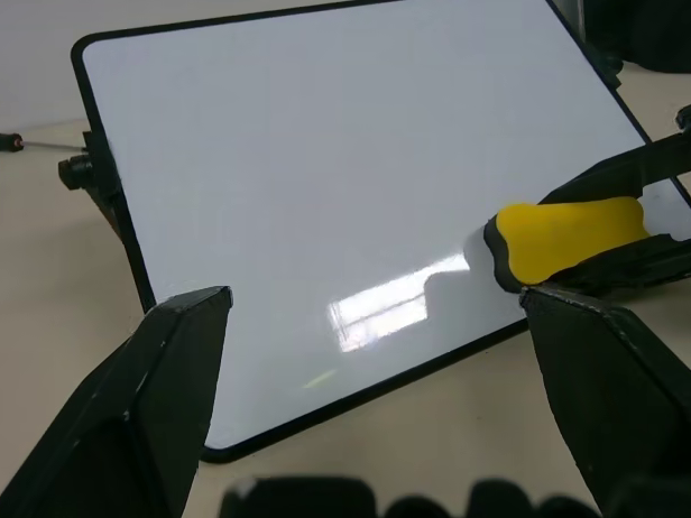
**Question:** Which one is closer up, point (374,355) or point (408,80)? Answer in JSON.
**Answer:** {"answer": "point (374,355)"}

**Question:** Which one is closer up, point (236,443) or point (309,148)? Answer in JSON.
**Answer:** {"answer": "point (236,443)"}

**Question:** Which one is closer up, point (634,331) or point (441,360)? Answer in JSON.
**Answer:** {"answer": "point (634,331)"}

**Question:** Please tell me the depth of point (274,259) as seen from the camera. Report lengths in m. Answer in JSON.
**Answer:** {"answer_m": 0.173}

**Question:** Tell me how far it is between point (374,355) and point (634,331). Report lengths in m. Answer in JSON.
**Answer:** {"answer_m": 0.110}

